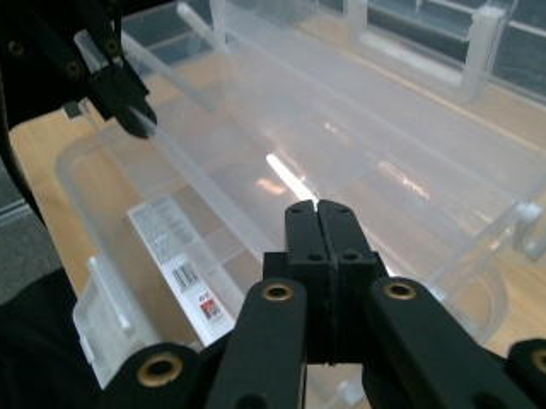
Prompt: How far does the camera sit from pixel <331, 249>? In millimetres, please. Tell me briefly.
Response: The depth of pixel <331, 249> is 85 mm.

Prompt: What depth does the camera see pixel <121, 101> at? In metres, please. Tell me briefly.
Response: Pixel <121, 101> has a depth from the camera of 0.208 m.

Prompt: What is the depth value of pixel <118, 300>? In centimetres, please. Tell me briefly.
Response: Pixel <118, 300> sits 22.4 cm from the camera.

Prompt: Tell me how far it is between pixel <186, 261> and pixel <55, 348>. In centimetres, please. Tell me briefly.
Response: In the real scene, pixel <186, 261> and pixel <55, 348> are separated by 21.8 cm, point to point.

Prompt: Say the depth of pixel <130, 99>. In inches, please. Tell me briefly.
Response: The range from the camera to pixel <130, 99> is 8.3 in.

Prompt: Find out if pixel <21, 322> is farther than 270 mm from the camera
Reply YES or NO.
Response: YES

